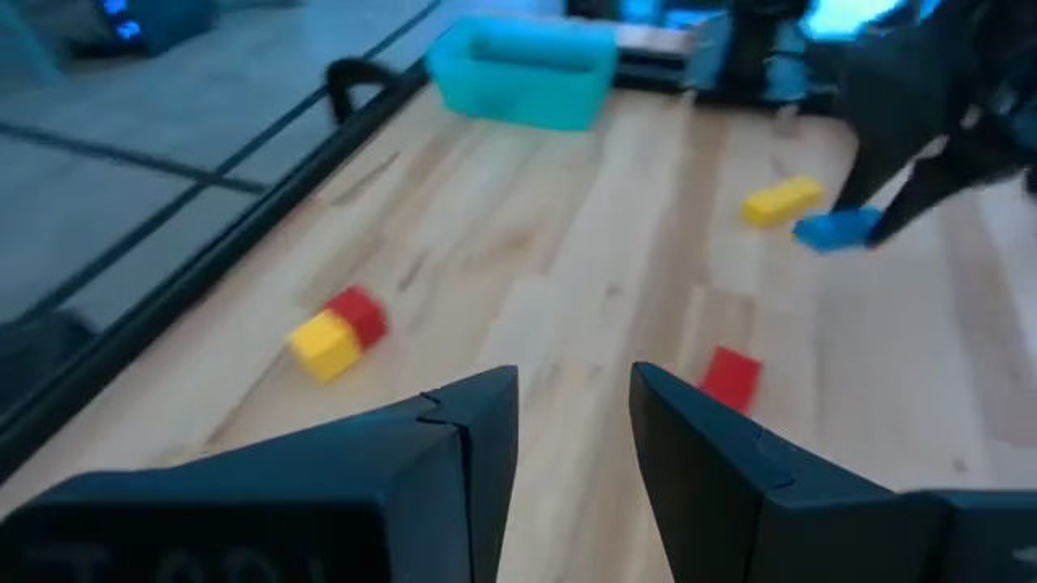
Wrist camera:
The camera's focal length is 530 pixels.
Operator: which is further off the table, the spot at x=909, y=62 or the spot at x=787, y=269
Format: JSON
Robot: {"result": "spot at x=909, y=62"}
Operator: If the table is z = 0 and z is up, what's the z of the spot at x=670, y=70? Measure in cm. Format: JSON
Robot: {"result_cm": 1.8}
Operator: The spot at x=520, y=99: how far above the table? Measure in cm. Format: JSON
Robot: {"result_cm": 2.8}
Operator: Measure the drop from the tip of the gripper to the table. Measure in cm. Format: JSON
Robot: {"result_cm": 20.1}
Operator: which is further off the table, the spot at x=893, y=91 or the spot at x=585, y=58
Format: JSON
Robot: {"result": "spot at x=893, y=91"}
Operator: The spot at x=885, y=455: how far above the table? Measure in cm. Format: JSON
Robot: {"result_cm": 0.0}
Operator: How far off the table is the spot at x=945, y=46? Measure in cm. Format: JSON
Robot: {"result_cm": 19.1}
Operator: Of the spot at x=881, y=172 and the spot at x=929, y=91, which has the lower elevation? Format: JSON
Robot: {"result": "spot at x=881, y=172"}
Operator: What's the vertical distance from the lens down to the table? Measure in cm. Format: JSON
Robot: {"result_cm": 29.5}
